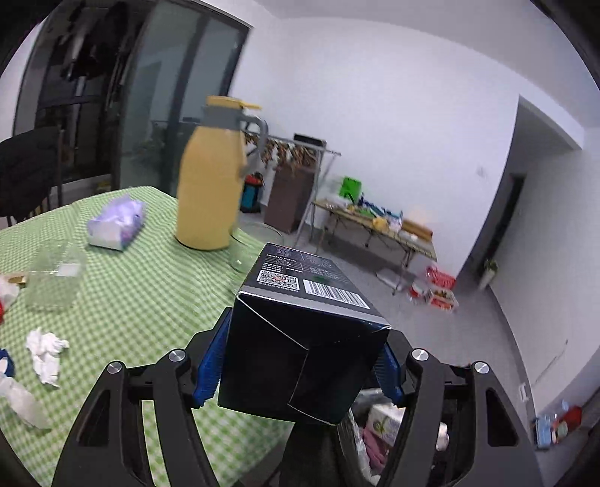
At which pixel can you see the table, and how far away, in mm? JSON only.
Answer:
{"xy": [124, 300], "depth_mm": 278}

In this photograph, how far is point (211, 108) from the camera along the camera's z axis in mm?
350

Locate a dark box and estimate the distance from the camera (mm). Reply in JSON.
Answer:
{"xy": [300, 337], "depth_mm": 77}

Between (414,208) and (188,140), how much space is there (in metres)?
2.456

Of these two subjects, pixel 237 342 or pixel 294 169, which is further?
pixel 294 169

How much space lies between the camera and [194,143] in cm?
37.3

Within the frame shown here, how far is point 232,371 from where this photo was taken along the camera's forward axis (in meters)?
0.080

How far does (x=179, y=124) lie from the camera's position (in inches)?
74.49

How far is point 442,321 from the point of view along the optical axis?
1715mm

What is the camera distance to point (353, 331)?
0.076 metres

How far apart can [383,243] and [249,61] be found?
267.2 centimetres

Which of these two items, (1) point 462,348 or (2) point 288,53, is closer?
(1) point 462,348

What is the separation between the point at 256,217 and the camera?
2639 mm

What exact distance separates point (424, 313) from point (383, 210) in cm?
106.1

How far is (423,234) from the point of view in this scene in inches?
77.02

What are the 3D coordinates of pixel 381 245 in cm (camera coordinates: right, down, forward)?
(91.7, -6.7, 238.9)

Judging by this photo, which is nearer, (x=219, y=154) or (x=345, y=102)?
(x=219, y=154)

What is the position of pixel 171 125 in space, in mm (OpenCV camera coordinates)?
(-1253, -1271, 1823)

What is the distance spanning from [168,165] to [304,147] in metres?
1.427
